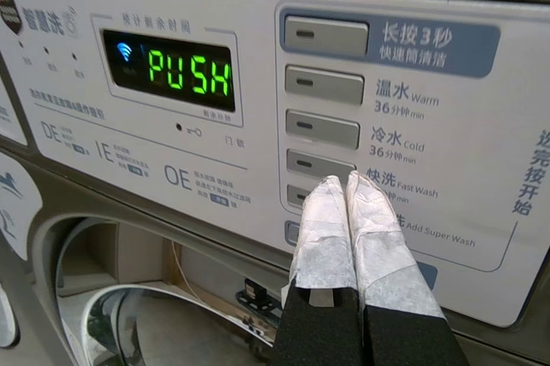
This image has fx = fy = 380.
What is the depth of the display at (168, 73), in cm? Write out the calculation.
Real span ≈ 2.7 cm
Edge pixels: (165, 96), (173, 39)
Span in pixels = √((173 − 165)² + (96 − 39)²) = 58 px
Depth = focal length × real span ÷ span in pixels = 380 × 2.7 ÷ 58 = 17.7 cm
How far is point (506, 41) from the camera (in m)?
0.109
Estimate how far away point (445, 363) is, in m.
0.071
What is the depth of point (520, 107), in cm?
11.5
